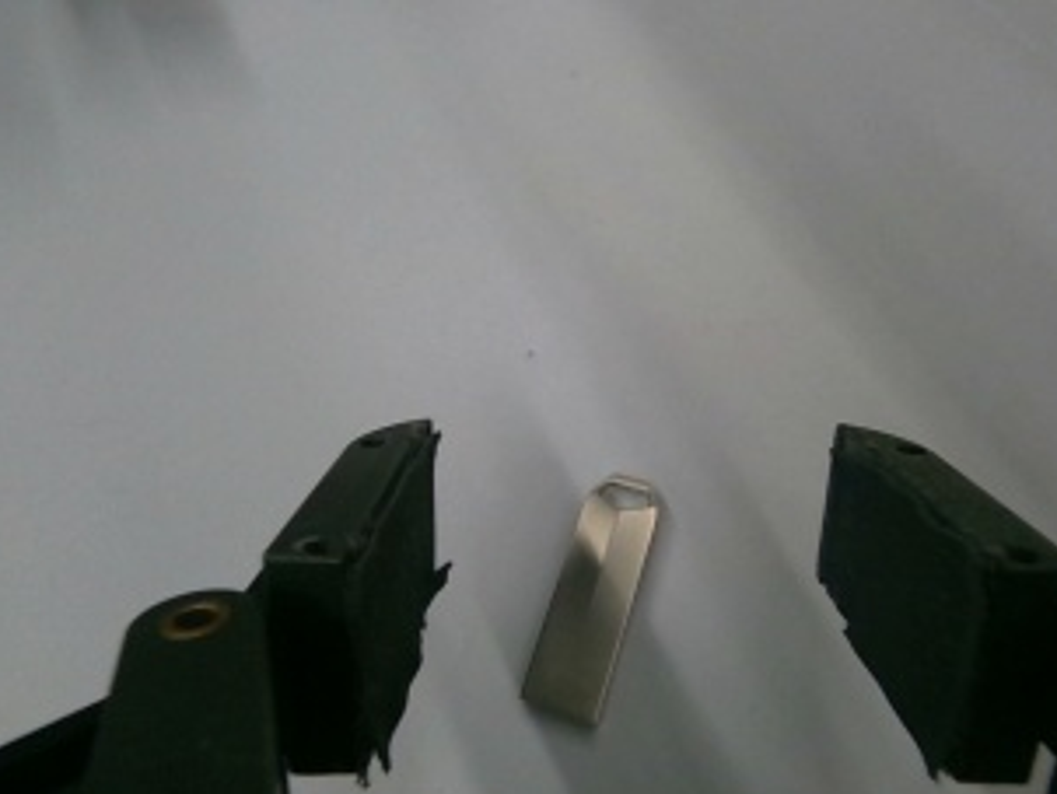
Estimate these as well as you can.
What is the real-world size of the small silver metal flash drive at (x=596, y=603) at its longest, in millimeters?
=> I make the small silver metal flash drive at (x=596, y=603) about 39 millimeters.
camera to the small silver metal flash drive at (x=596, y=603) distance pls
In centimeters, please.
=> About 11.8 centimeters from the camera.
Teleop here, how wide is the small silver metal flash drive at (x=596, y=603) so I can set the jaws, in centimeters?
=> Close to 1.3 centimeters.
